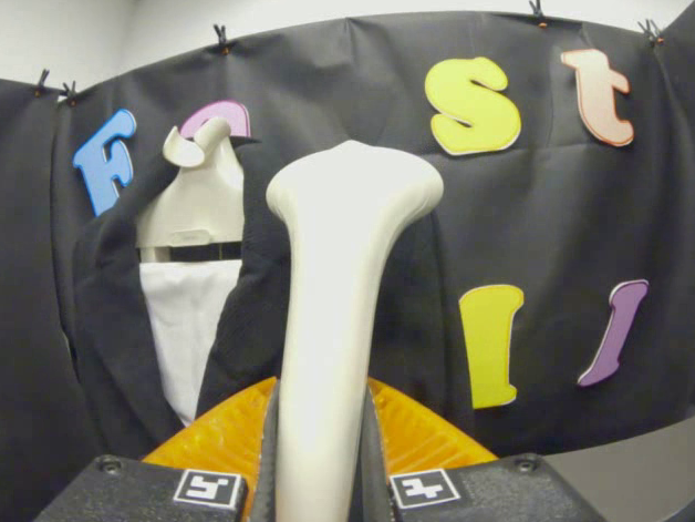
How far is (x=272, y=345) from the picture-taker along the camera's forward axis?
245 millimetres

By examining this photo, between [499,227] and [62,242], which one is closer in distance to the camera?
[499,227]

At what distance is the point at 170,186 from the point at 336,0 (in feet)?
2.578

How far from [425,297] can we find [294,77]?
682 millimetres

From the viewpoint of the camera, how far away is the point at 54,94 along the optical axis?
69.7 centimetres

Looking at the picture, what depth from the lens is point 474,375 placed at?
66.2cm

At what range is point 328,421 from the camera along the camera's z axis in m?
0.108

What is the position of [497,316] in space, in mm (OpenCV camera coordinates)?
(293, 127, 647)

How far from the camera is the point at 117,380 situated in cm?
25.5

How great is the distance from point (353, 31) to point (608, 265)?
32.29 inches

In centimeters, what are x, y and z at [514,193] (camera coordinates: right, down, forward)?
(32.8, -14.5, 63.2)

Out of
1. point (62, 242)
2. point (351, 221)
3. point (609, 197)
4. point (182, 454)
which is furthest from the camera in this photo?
point (62, 242)

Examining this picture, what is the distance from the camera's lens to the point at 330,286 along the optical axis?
13.0 cm

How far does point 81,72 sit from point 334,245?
1342 mm

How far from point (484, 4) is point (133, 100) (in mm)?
971

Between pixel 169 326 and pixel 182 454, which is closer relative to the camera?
pixel 182 454

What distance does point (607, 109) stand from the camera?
55.1 centimetres

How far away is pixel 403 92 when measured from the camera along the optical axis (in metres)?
0.655

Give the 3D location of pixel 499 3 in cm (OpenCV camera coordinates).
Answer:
(39.8, -71.4, 58.6)

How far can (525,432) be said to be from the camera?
2.171 feet

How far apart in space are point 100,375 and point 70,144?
0.951 meters

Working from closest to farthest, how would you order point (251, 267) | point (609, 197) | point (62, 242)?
point (251, 267), point (609, 197), point (62, 242)

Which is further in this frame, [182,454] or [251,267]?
[251,267]
